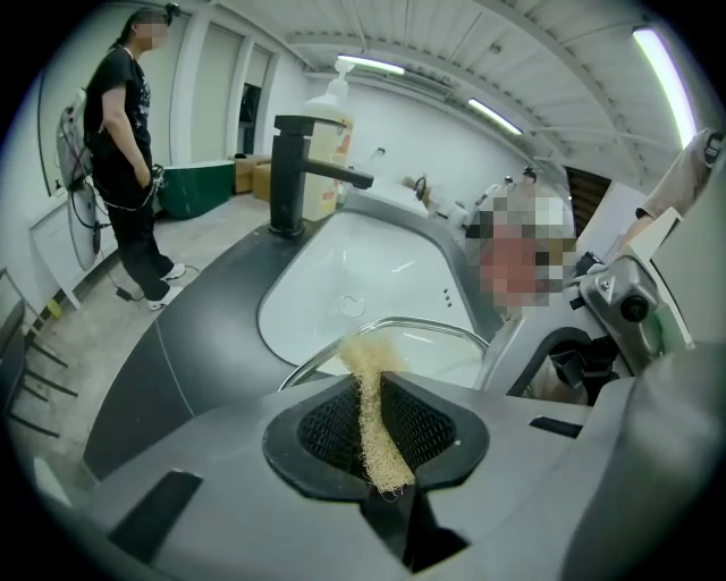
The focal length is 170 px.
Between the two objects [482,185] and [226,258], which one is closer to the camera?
[226,258]

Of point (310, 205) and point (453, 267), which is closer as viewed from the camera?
point (310, 205)

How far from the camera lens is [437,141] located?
325.5cm

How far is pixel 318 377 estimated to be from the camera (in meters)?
0.133

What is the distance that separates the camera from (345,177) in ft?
0.701

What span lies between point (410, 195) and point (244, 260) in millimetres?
2548

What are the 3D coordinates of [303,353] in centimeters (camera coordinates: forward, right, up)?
(15.1, -6.2, -5.9)

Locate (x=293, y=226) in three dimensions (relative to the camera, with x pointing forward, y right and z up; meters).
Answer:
(0.268, -0.129, 0.110)

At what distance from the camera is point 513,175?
324.7 cm

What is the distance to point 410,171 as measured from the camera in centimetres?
390.6

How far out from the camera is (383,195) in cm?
177.9

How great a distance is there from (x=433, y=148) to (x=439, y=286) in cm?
487.3

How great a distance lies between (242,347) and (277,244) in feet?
0.571

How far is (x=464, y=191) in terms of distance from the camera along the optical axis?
12.859 feet

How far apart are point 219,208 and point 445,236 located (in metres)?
2.619

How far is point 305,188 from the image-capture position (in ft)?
0.938

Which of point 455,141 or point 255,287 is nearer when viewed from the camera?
point 255,287

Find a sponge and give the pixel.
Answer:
(363, 356)
